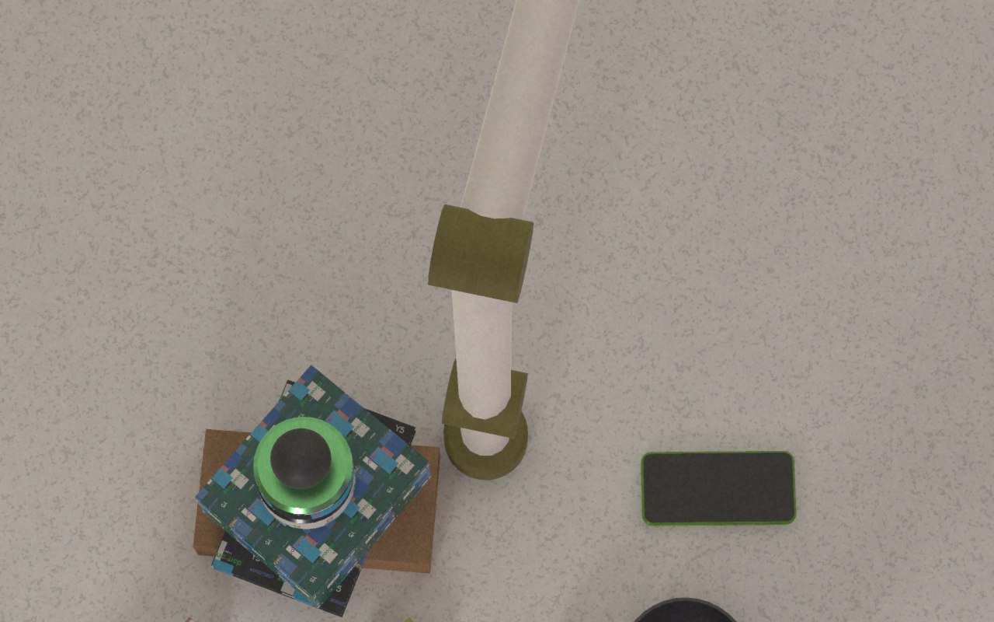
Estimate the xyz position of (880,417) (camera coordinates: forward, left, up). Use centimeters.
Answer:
(253.7, -35.9, -10.0)

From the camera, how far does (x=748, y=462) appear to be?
8.260ft

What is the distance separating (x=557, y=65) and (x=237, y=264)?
67.8 cm

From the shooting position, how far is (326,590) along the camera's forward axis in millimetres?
2396

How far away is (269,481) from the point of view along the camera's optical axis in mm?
2311

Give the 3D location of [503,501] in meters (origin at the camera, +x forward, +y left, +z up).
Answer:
(2.516, -0.006, -0.177)

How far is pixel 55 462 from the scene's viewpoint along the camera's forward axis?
2527mm

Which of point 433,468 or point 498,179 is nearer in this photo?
point 498,179

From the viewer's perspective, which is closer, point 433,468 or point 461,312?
point 461,312

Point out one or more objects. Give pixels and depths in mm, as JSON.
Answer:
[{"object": "phone", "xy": [717, 488], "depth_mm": 2511}]

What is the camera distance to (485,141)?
6.393 ft

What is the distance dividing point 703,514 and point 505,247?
2.208 ft

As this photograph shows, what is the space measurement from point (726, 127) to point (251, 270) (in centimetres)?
47.8

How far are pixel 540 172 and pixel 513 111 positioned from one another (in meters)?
0.650

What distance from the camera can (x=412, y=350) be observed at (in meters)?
2.555

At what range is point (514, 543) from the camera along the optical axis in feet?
8.222

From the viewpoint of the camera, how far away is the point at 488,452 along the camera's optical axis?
8.130ft

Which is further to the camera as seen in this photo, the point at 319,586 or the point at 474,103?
the point at 474,103
